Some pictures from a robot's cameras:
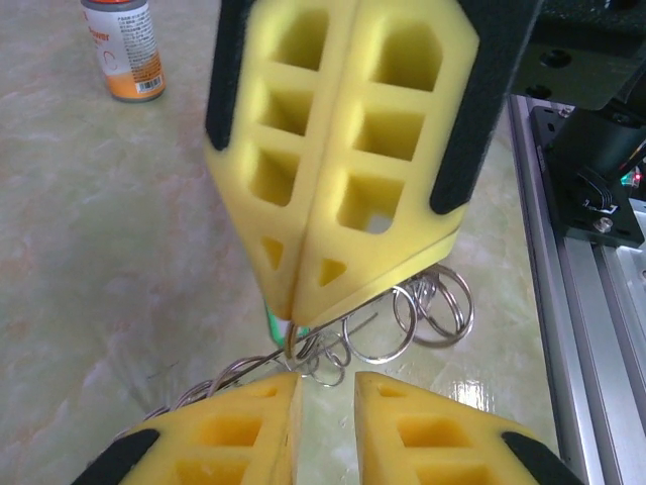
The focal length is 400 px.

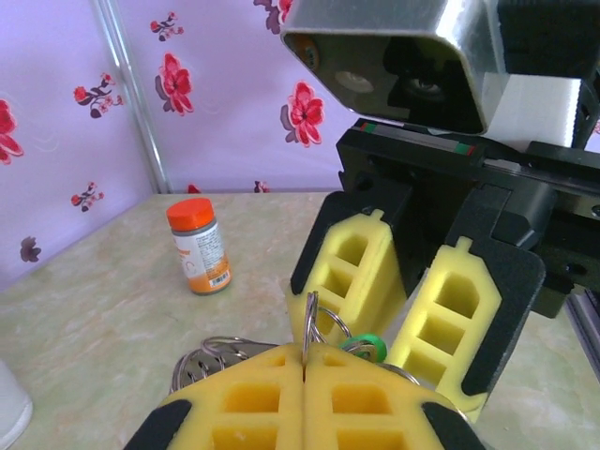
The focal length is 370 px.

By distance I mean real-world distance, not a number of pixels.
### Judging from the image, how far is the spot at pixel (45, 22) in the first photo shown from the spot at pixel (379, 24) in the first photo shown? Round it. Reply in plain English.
Roughly 0.59 meters in a straight line.

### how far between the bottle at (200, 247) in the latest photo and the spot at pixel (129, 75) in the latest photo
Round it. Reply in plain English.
It comes to 0.52 meters.

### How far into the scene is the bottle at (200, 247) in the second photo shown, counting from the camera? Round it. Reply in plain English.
0.42 meters from the camera.

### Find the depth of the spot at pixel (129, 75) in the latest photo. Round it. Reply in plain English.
The depth is 0.75 meters.

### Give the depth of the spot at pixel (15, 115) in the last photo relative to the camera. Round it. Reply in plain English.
Roughly 0.57 meters.

